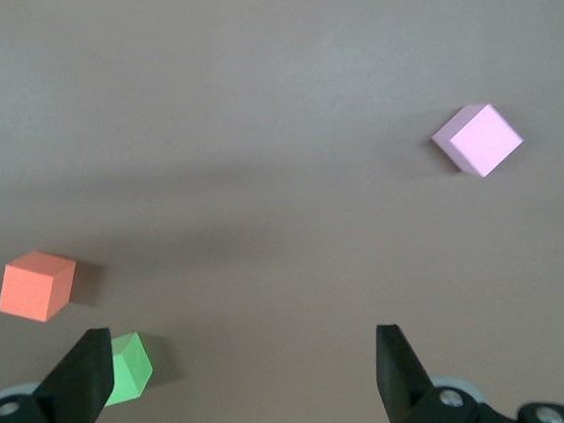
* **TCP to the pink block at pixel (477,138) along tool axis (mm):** 348
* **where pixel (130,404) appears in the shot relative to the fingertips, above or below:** below
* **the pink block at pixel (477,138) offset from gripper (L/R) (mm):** right 242
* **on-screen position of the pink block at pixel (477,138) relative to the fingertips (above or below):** above
